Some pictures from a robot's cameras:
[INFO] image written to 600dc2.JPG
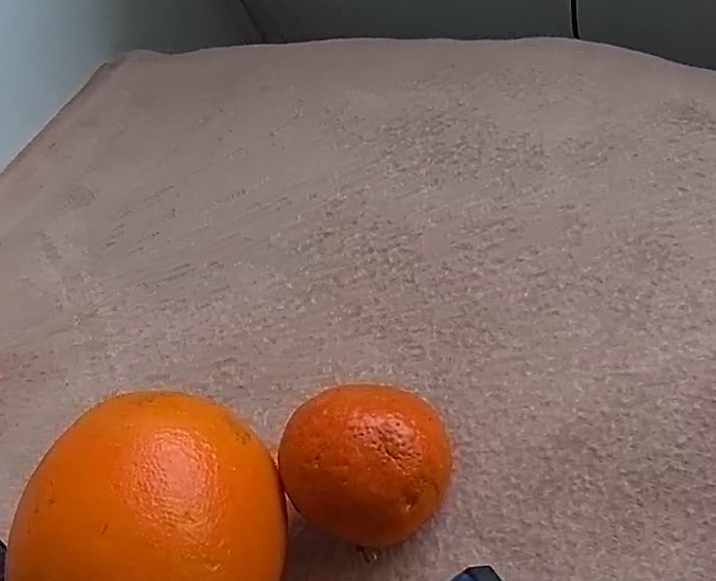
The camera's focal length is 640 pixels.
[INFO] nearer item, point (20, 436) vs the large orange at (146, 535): The large orange at (146, 535).
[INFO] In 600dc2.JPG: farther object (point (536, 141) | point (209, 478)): Point (536, 141).
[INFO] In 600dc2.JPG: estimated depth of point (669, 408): 14.7 cm.
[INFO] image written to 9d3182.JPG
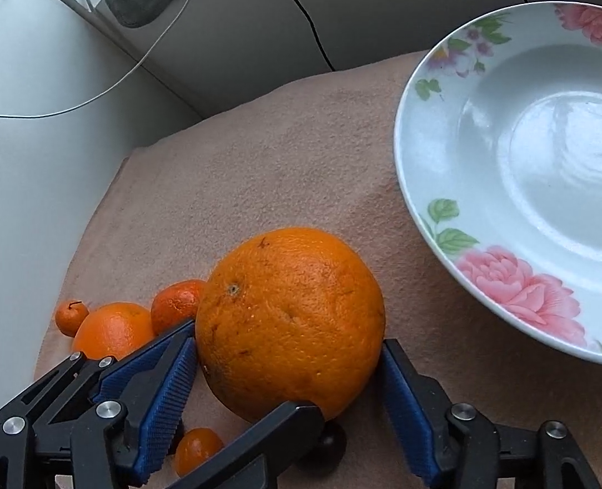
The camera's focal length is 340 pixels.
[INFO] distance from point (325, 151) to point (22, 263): 35.5 cm.
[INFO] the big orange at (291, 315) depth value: 9.3 cm.
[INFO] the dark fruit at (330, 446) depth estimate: 10.6 cm.
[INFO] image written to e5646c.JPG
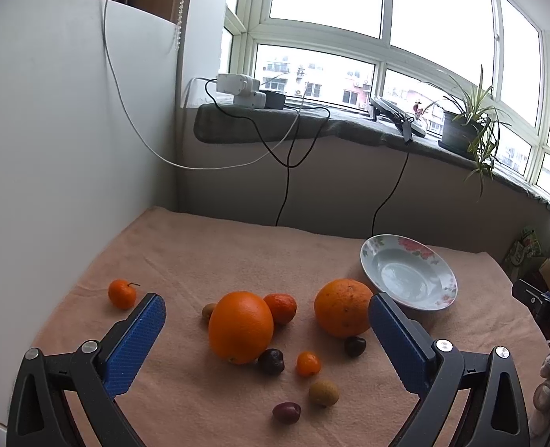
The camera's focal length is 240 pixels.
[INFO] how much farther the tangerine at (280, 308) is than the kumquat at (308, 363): 4.9 cm.
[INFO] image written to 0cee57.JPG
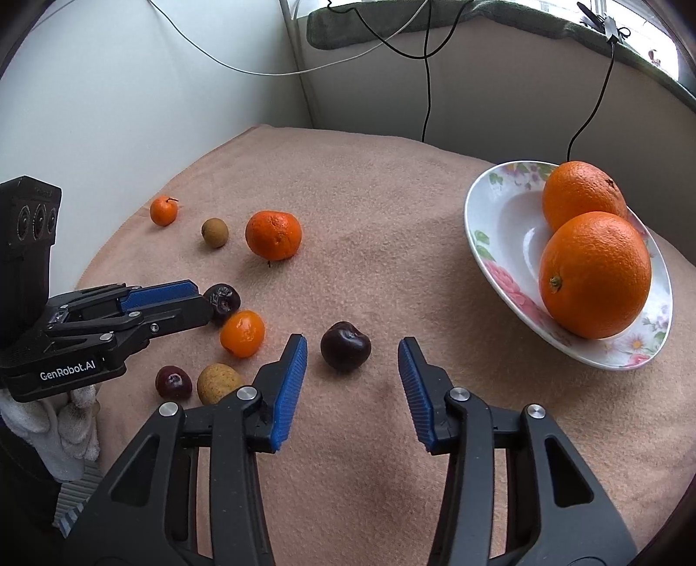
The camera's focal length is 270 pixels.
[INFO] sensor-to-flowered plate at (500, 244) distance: 14.8 cm.
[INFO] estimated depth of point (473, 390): 11.6 cm.
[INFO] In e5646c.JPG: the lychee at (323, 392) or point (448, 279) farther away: Point (448, 279).
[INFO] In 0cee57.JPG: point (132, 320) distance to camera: 9.7 cm.
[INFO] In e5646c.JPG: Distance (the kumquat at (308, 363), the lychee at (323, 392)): 3.6 cm.
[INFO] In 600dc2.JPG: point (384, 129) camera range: 24.2 cm.
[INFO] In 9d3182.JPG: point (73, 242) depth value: 35.6 cm.
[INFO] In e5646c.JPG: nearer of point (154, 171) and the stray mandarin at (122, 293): The stray mandarin at (122, 293).
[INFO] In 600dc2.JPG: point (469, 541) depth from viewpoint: 14.3 cm.
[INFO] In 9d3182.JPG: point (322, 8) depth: 30.1 cm.
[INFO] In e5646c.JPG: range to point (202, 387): 18.3 cm.
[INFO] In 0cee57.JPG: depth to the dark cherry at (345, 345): 12.7 cm.
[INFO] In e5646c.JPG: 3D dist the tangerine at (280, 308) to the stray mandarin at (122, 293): 18.7 cm.
